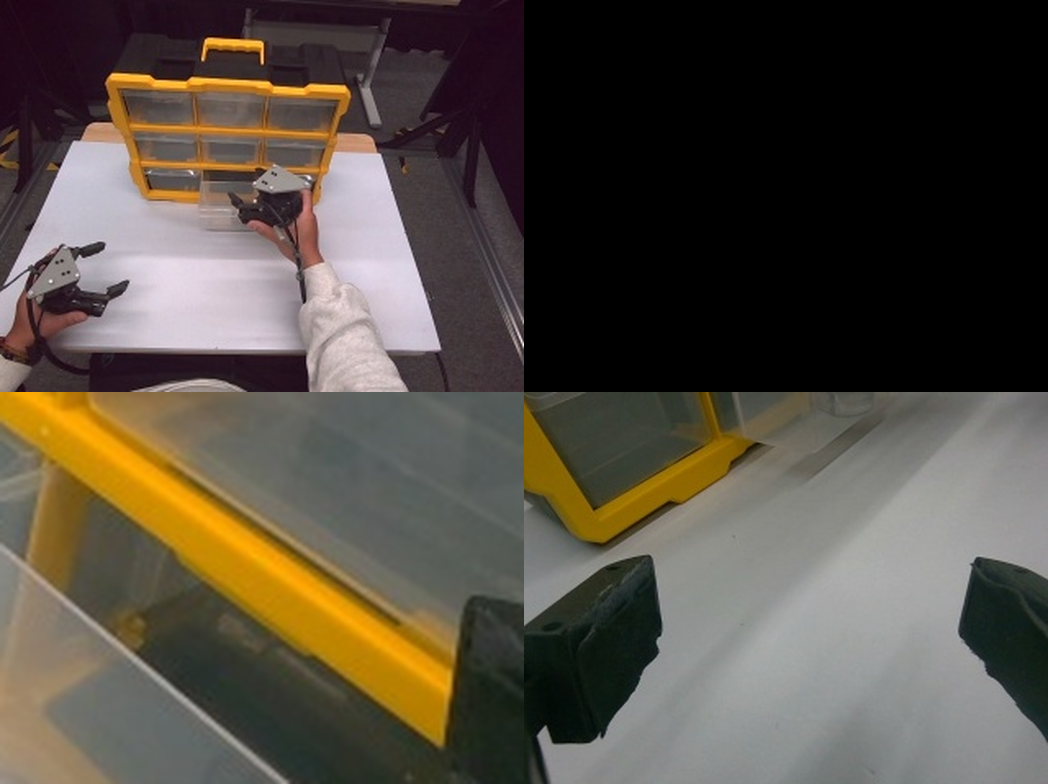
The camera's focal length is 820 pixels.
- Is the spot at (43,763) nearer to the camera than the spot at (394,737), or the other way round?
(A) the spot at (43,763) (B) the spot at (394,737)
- (B) the spot at (394,737)
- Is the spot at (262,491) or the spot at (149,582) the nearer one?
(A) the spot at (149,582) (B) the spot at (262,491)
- (B) the spot at (262,491)
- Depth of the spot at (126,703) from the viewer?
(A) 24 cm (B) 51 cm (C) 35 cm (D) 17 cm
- (D) 17 cm
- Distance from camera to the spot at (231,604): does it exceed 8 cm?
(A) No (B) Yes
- (B) Yes
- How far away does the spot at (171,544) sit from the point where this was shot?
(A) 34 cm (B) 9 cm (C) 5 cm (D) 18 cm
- (D) 18 cm
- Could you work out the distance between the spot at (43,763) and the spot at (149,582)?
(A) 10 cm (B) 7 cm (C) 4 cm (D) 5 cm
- (D) 5 cm
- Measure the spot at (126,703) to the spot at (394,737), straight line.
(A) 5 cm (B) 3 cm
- (A) 5 cm
